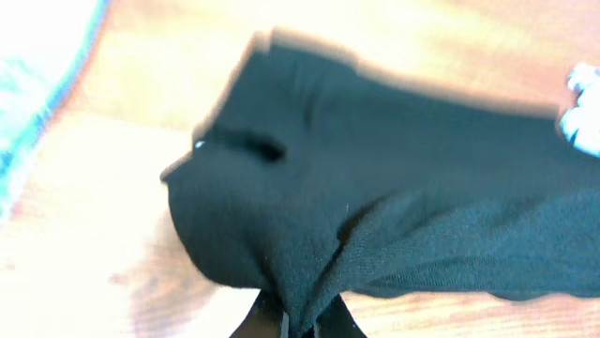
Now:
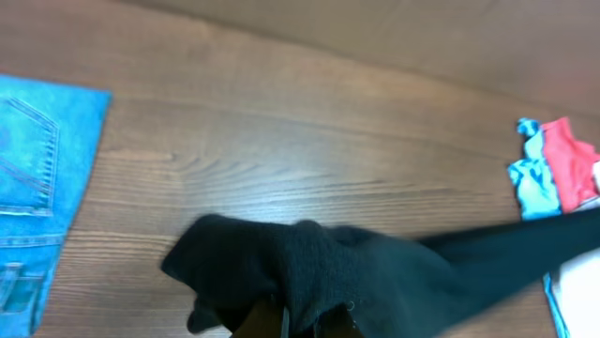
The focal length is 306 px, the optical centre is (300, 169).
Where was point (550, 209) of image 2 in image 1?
out of view
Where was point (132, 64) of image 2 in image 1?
out of view
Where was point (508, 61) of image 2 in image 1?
out of view
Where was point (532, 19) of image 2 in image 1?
out of view
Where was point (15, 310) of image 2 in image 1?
out of view
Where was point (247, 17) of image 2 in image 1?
out of view
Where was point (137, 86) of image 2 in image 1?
out of view
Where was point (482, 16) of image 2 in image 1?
out of view
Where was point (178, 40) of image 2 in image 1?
out of view
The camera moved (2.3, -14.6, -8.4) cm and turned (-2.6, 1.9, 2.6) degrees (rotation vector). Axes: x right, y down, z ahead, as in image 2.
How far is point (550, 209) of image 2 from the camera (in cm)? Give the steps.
Match in image 1: out of view, so can't triangulate
Estimated depth ≈ 66.9 cm
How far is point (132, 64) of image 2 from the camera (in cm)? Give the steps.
Match in image 1: out of view, so can't triangulate
Estimated depth ≈ 48.0 cm
